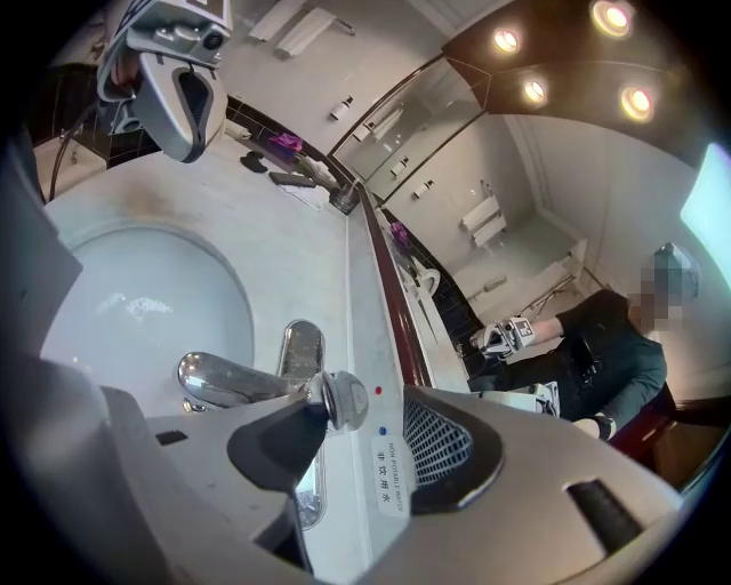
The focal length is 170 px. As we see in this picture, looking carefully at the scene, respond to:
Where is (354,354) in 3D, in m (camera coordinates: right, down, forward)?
(-0.022, 0.104, 0.289)

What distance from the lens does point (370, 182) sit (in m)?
1.121

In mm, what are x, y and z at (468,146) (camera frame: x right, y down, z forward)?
(724, -1055, 898)

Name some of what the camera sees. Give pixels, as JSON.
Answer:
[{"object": "faucet handle", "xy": [338, 400]}]

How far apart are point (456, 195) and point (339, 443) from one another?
5.068ft

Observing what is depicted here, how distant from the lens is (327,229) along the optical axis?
0.524 m

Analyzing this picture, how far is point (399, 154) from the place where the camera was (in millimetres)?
986

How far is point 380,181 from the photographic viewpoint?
3.659ft

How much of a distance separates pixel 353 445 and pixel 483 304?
5.364 ft

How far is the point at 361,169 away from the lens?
105.9cm

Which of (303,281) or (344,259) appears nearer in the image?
(303,281)

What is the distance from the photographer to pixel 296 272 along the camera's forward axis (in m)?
0.322

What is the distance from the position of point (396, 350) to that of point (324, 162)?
110.1cm

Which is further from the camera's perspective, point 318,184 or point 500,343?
point 318,184

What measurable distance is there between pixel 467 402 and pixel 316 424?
8.2 centimetres

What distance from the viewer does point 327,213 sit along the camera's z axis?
0.604 m

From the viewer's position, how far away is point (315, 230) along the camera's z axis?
1.540 ft

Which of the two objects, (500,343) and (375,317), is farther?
(500,343)
